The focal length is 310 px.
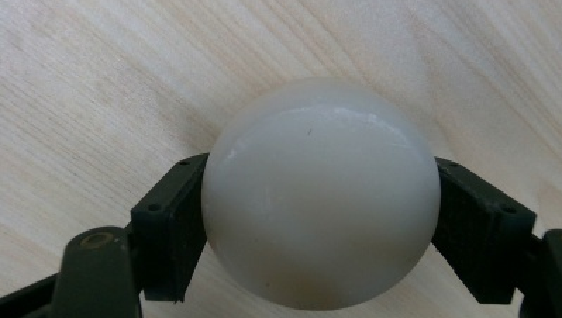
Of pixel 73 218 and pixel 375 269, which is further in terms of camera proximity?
pixel 73 218

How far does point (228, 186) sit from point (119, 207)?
6.4 centimetres

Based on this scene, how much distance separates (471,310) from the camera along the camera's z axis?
0.459 ft

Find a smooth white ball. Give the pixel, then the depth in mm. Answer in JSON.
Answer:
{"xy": [320, 190], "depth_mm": 74}

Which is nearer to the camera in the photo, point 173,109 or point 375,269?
point 375,269

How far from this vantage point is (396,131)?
7.2 cm

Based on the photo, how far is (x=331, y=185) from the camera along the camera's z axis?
7.4 centimetres

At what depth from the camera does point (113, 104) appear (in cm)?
10.4

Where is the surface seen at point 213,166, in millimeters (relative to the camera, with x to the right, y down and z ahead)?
(-17, 2, 78)

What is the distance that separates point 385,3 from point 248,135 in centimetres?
6.5

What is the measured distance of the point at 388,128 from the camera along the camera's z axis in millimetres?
71

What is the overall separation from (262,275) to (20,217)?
0.099 m

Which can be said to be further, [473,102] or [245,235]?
[473,102]

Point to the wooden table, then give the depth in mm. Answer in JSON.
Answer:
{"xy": [95, 71], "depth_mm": 100}

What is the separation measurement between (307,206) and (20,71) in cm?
10.2

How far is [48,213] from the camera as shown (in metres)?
0.117

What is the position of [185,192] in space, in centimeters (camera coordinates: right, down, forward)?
(-2.3, 0.8, 7.4)

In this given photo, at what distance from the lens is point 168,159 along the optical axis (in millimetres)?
111

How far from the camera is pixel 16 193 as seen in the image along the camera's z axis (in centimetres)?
11.4
